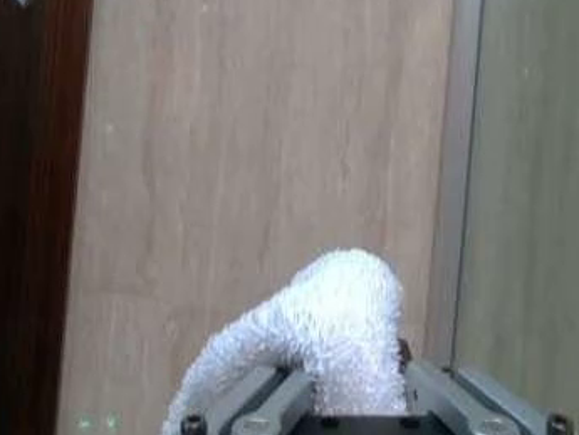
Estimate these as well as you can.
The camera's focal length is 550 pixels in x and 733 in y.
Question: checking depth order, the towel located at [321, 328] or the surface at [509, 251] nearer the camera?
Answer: the towel located at [321, 328]

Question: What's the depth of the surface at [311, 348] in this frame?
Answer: Its depth is about 0.164 metres.

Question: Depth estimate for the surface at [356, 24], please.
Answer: Roughly 0.758 metres from the viewpoint.

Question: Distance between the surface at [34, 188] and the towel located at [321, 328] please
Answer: About 0.633 metres.

